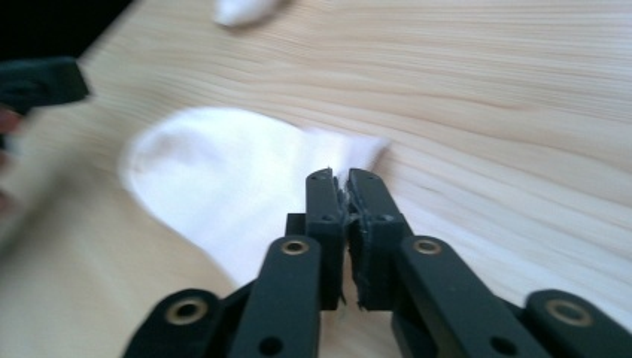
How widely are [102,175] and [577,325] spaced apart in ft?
0.94

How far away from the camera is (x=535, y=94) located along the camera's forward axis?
0.13 m

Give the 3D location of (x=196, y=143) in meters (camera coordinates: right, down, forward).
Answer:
(-0.079, -0.023, 0.215)

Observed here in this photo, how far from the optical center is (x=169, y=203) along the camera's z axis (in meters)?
0.20

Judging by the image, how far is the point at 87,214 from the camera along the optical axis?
0.754 feet

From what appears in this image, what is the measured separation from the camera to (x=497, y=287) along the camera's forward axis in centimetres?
10.6

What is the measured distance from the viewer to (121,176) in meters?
0.23

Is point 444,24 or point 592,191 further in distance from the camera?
point 444,24

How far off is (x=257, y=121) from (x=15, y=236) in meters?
0.23

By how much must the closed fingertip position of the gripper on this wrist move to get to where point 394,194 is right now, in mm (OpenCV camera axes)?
(24, 0, 24)

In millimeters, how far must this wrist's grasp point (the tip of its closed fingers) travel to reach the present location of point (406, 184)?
39

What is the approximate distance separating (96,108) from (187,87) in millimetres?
126

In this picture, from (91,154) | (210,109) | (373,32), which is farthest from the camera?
(91,154)

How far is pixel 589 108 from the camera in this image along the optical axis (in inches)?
4.73

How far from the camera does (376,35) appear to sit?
19.0cm

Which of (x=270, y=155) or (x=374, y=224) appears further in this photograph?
(x=270, y=155)

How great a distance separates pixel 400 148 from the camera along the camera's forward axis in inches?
5.77

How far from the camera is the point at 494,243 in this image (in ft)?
0.37

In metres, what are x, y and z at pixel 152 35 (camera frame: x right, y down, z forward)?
(-0.174, -0.153, 0.344)

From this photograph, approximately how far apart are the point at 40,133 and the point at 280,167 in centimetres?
32.7

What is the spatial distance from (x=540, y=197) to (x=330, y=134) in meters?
0.10

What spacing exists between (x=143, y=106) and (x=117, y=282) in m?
0.15

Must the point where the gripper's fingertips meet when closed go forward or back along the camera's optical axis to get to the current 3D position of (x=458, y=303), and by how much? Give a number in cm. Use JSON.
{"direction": "back", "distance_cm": 6.1}

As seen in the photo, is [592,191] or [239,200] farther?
[239,200]

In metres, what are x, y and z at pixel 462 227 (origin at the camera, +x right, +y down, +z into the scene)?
(0.054, 0.018, 0.119)

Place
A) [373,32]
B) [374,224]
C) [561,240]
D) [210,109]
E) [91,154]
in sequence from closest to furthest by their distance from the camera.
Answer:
[374,224], [561,240], [373,32], [210,109], [91,154]

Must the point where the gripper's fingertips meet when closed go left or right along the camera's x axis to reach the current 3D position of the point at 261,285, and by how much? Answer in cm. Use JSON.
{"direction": "left", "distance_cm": 1.8}
